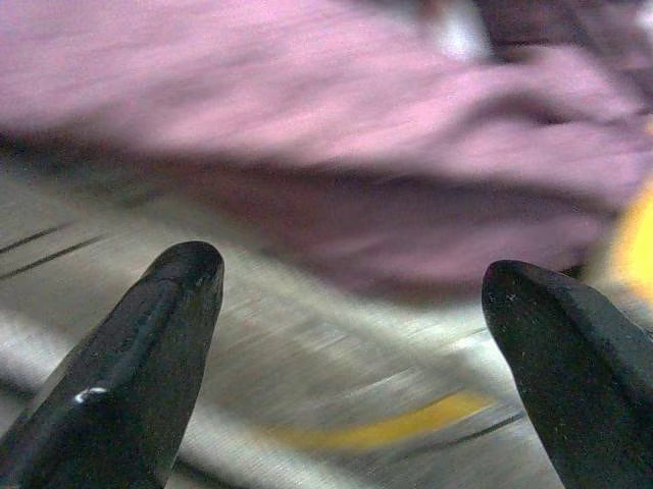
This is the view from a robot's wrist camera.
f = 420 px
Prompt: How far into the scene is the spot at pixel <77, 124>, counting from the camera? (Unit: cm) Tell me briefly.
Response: About 10.1 cm from the camera.

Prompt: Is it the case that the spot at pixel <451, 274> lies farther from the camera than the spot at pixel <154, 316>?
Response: Yes.

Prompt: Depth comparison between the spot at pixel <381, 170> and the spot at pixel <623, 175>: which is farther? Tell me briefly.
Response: Probably the spot at pixel <623, 175>.

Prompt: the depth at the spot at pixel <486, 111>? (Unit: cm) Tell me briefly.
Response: The depth is 11.9 cm.

